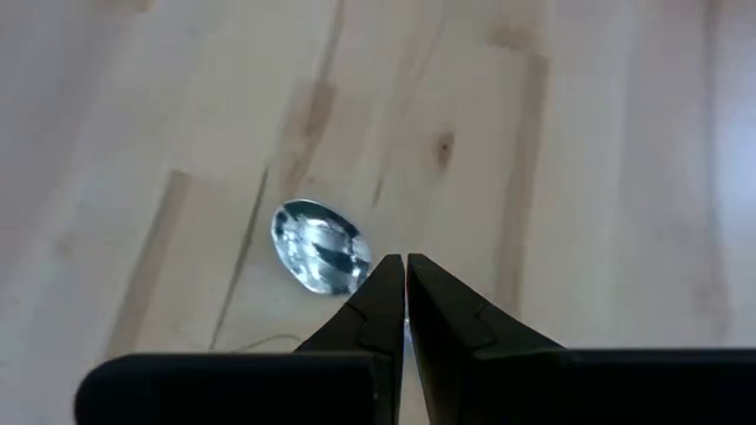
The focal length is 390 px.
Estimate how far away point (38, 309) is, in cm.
16.8
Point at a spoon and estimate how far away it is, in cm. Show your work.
Location: (319, 241)
Edge pixels: (292, 273), (346, 220)
Size in pixels = sqrt((346 - 292)^2 + (273 - 220)^2) = 76 px
Real size ≈ 3.2 cm
Depth = focal length * real size / size in pixels = 390 * 3.2 / 76 = 16.4 cm
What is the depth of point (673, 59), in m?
0.219
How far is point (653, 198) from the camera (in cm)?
19.8
